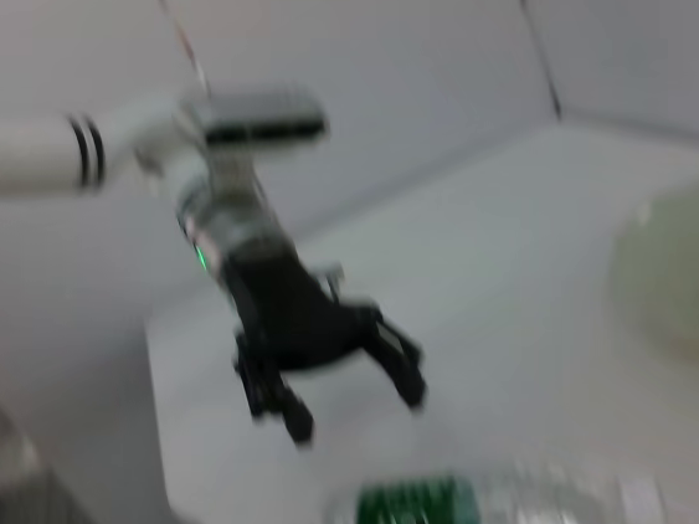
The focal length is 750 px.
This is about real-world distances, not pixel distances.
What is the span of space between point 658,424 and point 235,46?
62.2cm

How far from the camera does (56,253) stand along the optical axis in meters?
0.88

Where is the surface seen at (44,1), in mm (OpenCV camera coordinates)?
(-321, -274, 801)

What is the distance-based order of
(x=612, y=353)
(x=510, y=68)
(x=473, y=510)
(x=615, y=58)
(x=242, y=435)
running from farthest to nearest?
1. (x=510, y=68)
2. (x=615, y=58)
3. (x=242, y=435)
4. (x=612, y=353)
5. (x=473, y=510)

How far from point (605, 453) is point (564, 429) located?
0.122 feet

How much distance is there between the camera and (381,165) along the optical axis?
96.8cm

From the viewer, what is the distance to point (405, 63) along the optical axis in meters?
0.93

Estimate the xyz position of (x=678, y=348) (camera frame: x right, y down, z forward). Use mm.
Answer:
(228, 60, 522)

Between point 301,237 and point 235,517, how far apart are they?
1.567ft

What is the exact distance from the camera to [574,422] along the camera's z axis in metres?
0.49

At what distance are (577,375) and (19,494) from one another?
5.745 feet

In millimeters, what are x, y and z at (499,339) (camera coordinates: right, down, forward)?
(123, 64, 615)

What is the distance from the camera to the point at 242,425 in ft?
2.12

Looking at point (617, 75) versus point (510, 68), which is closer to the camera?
point (617, 75)

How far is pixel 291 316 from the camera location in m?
0.47

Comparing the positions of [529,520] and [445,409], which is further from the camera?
[445,409]

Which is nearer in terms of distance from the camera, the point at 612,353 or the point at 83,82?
the point at 612,353

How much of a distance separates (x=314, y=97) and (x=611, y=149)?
35.6 centimetres

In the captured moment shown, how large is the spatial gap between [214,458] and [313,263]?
343mm

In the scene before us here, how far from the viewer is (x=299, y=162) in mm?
933

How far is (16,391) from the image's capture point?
0.93m

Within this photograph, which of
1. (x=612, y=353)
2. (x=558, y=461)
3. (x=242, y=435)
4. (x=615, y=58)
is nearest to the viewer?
(x=558, y=461)

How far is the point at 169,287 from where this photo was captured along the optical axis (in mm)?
937
